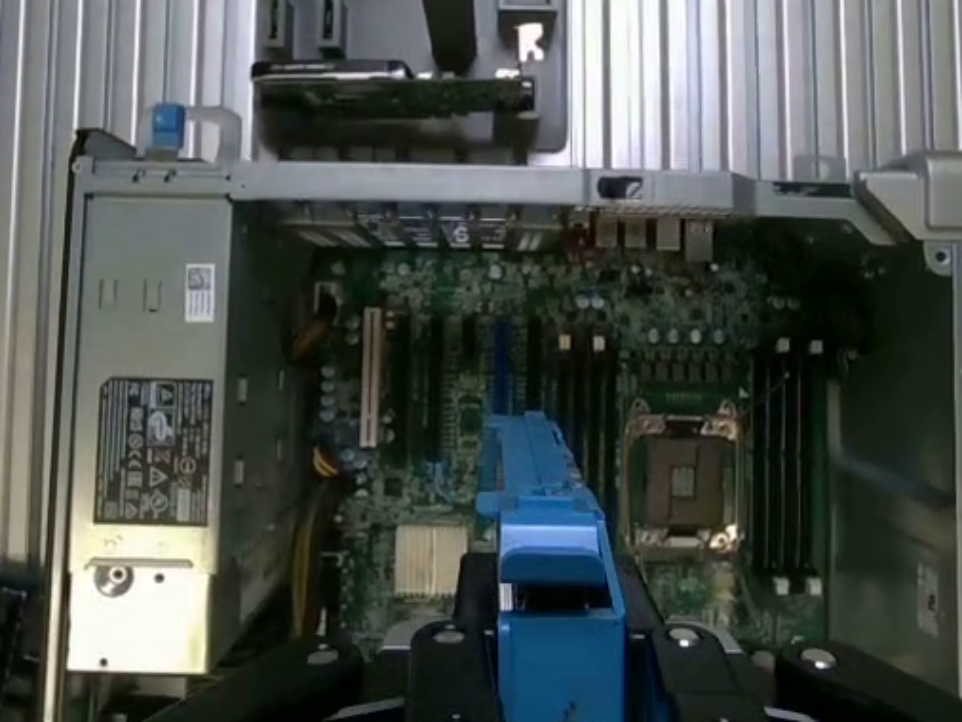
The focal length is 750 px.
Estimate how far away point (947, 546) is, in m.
0.342
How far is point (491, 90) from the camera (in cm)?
43.5
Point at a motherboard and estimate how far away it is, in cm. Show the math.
Position in the image: (673, 365)
Endpoints: (313, 449), (824, 447)
Size in pixels = sqrt((824 - 313)^2 + (449 - 447)^2) = 511 px
Physical size: about 31.8 cm
Depth = focal length * physical size / size in pixels = 750 * 31.8 / 511 = 46.7 cm
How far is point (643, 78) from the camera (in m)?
0.503
